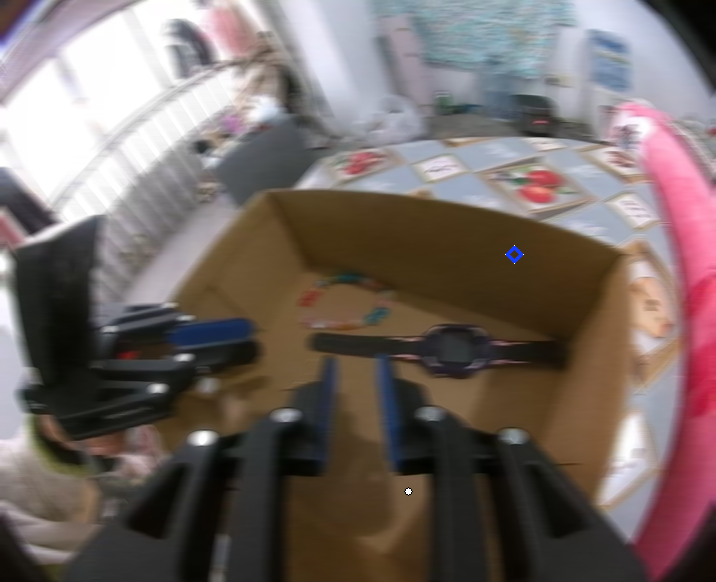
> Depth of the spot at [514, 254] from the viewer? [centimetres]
14.5
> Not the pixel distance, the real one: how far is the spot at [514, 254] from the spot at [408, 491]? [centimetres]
17.3
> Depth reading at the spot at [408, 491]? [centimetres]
15.7
